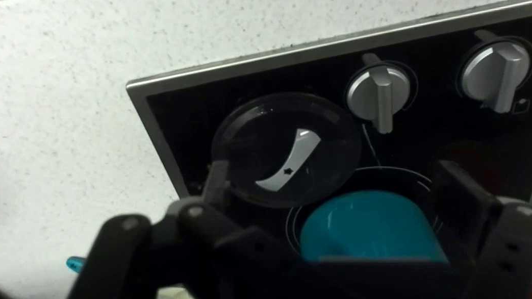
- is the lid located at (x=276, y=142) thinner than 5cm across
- no
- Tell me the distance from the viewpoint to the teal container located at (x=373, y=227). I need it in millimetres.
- 276mm
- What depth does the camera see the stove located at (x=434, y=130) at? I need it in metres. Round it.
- 0.28m
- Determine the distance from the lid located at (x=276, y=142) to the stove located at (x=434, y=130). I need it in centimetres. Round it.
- 12cm
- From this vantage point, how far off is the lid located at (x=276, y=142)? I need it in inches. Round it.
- 11in
